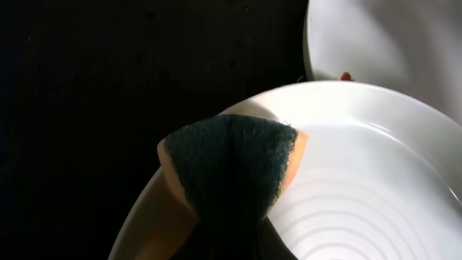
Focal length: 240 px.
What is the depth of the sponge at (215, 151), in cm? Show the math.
True size ~ 4.0 cm
Edges: (183, 127), (277, 197)
Size in the image = sqrt((277 - 183)**2 + (197 - 127)**2) = 117 px
Depth = focal length * true size / size in the image = 240 * 4.0 / 117 = 8.2 cm
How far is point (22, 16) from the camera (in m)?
0.095
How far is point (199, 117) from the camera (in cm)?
11.5
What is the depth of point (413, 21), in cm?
18.0
